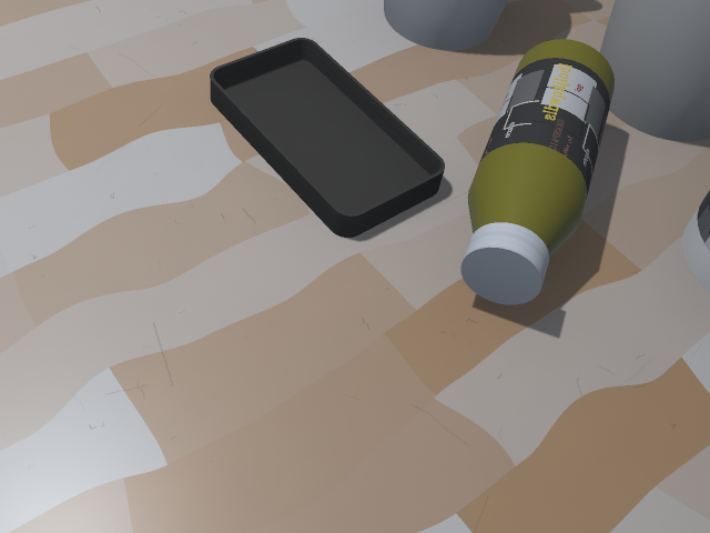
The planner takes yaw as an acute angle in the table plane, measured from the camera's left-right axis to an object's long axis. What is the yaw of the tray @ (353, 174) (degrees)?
52°
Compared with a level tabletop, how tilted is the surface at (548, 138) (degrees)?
1°
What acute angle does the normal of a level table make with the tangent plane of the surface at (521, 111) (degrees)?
53°
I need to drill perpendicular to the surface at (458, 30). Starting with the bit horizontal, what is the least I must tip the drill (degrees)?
9°
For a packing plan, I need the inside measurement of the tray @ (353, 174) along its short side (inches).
2 inches
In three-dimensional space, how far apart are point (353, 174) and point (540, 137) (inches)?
3 inches
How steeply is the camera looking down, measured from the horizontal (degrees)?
51°
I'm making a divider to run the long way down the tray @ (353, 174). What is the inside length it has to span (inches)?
4 inches
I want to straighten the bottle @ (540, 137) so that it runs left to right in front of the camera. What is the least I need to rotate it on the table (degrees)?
70°
